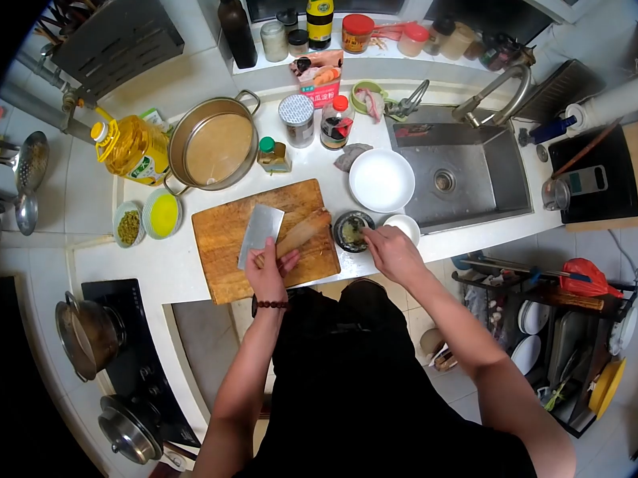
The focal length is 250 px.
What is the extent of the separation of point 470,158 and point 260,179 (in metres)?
0.910

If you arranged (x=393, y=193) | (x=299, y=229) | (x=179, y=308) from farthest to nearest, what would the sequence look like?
(x=179, y=308) > (x=393, y=193) > (x=299, y=229)

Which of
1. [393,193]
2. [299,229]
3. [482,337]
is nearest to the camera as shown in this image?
[482,337]

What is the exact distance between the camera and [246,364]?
366mm

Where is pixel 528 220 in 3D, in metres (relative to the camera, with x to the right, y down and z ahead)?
(0.806, -0.069, 0.690)

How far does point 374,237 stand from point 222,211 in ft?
1.451

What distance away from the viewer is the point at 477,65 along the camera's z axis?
53.7 cm

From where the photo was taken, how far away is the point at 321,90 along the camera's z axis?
1.982ft

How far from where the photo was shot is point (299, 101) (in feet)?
1.705

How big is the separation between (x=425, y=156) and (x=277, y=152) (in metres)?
0.653

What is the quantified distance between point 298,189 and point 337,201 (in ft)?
0.381

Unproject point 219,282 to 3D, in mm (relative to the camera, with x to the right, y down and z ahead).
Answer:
(-293, 128, 667)

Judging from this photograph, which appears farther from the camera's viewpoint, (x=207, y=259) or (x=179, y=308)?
(x=179, y=308)

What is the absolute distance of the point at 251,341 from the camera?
15.10 inches

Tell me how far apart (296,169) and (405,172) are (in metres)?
0.313

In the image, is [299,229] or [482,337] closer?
[482,337]

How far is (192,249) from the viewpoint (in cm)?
69.5

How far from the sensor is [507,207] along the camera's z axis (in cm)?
88.5

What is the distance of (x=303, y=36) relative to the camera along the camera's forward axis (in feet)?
1.546

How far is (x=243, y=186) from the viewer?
27.65 inches

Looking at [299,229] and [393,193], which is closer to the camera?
[299,229]

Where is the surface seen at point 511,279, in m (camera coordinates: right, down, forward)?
(1.100, 0.247, 1.083)

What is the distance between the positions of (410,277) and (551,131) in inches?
36.22
